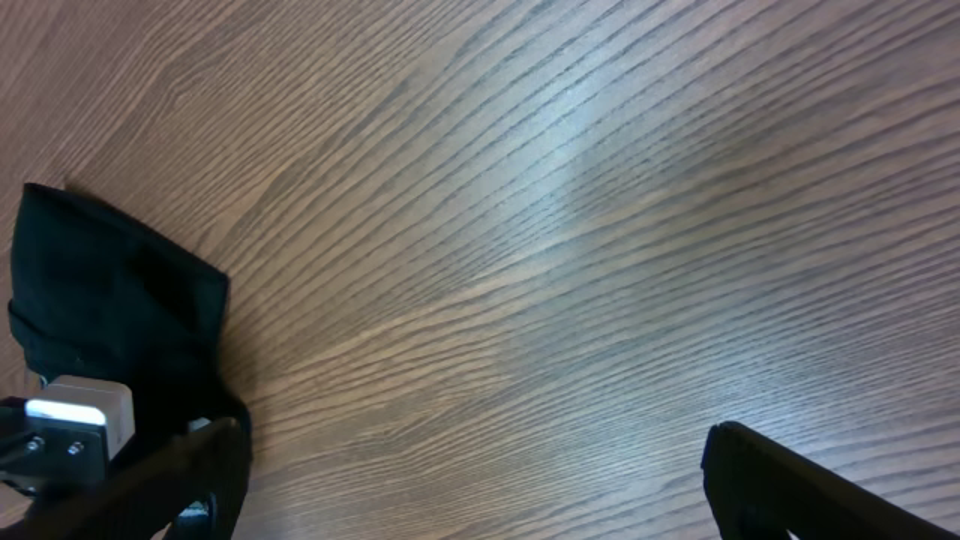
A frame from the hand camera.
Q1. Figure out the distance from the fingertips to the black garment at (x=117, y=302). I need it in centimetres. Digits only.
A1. 41.6

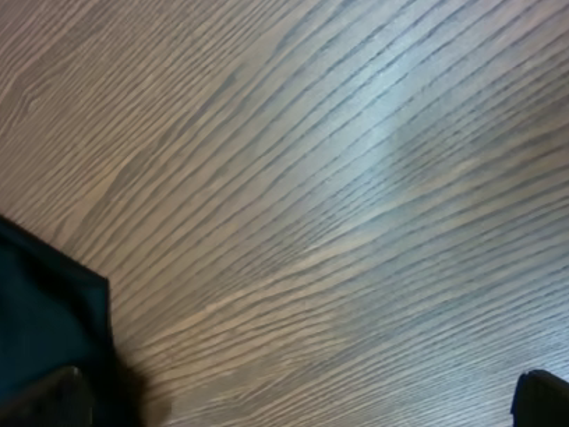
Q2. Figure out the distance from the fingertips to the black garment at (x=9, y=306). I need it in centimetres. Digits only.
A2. 38.6

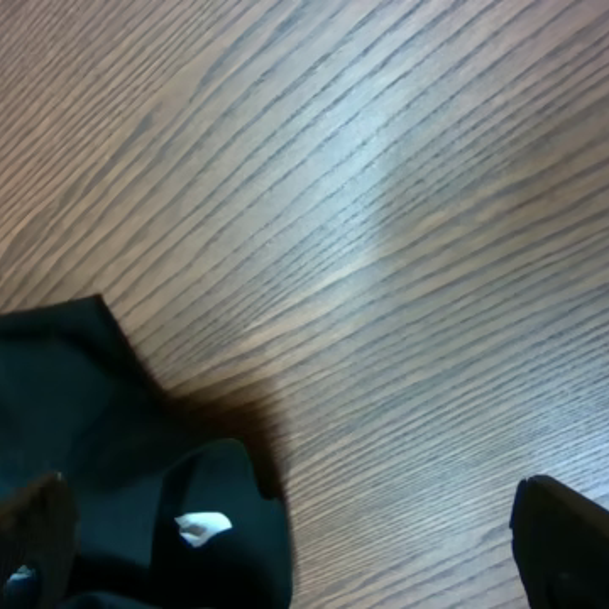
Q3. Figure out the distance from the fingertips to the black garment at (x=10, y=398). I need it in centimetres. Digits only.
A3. 26.4

